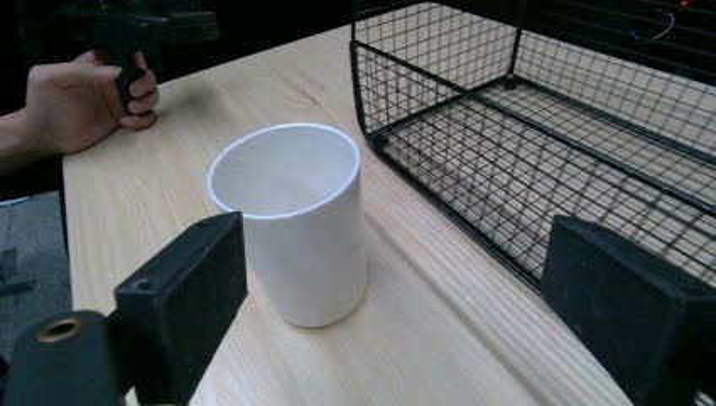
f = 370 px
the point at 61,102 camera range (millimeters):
343
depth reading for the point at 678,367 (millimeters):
61
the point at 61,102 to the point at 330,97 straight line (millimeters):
263
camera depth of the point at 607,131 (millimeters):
337
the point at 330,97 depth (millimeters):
430
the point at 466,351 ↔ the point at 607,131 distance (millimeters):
261
